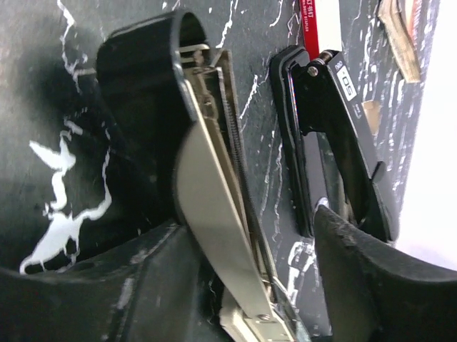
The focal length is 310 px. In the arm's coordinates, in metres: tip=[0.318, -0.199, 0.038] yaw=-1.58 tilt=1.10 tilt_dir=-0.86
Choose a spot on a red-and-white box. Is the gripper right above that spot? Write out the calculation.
Red-and-white box: at (320, 13)
Spot straight below the gripper: (217, 200)
Gap right in the picture ≈ 0.089 m
Gap up in the picture ≈ 0.106 m
Picture right, in the arm's axes = (cos(yaw), sin(yaw)) = (cos(-1.58), sin(-1.58)) = (-0.009, -1.000)
Picture up, in the arm's axes = (-sin(yaw), cos(yaw)) = (1.000, -0.009)
Move = gap right × picture right + gap up × picture up = 0.089 × (-0.009, -1.000) + 0.106 × (1.000, -0.009) = (0.105, -0.090) m
Target = tip + move = (0.318, -0.199) + (0.105, -0.090) = (0.423, -0.289) m
Length of the move = √(0.105² + (-0.090)²) = 0.138 m
Lined up (within 0.02 m)? 0.138 ≥ 0.02, so no
